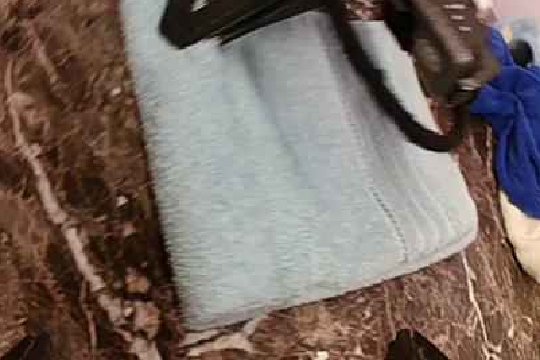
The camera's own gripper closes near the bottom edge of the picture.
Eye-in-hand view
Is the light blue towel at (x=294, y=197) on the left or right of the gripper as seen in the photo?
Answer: right
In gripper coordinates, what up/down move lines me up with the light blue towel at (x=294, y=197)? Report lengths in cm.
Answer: down: 2.1
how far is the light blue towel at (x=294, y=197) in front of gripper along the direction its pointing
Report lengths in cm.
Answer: 9.5
